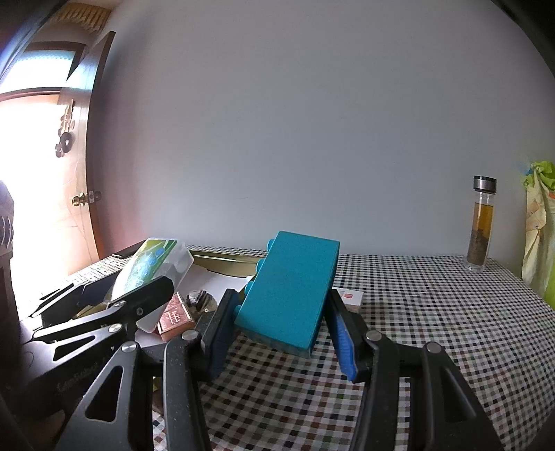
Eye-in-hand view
the spot at pixel [214, 222] camera range: 60 centimetres
the checkered table seen at [433, 312] depth (from camera): 24 centimetres
the spot at pixel [387, 120] to the teal toy brick seen at [291, 291] straight line: 49 centimetres
camera depth of the copper-coloured bar seen at [175, 317]: 20 centimetres
camera range to the teal toy brick seen at [291, 291]: 10 centimetres
closer one (the spot at pixel [150, 211], the spot at pixel [387, 120]): the spot at pixel [387, 120]
the spot at pixel [191, 354] z distance from camera: 7 centimetres
distance from the checkered table seen at [433, 312] to the spot at pixel [191, 354]: 33 centimetres
